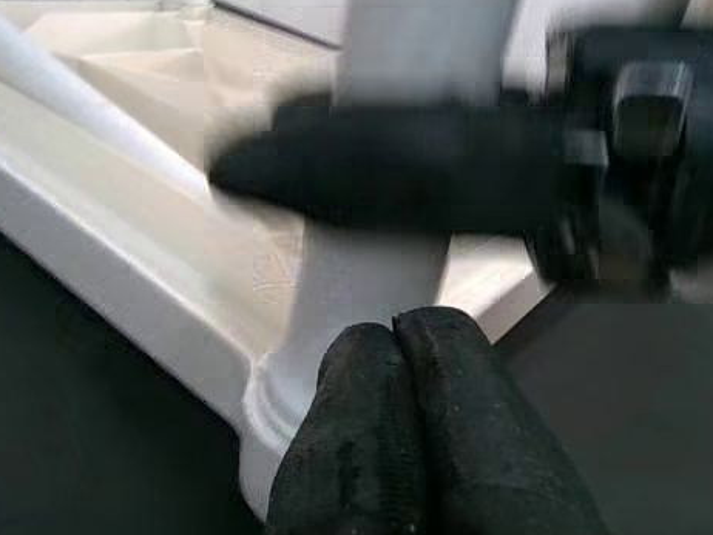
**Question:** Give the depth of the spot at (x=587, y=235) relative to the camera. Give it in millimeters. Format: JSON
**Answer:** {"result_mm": 118}

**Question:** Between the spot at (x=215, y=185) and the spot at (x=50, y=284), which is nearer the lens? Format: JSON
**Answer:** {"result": "spot at (x=215, y=185)"}

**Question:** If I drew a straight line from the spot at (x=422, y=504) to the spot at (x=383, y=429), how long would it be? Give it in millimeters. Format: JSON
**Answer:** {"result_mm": 9}

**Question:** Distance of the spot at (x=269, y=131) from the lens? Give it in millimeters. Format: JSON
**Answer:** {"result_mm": 125}

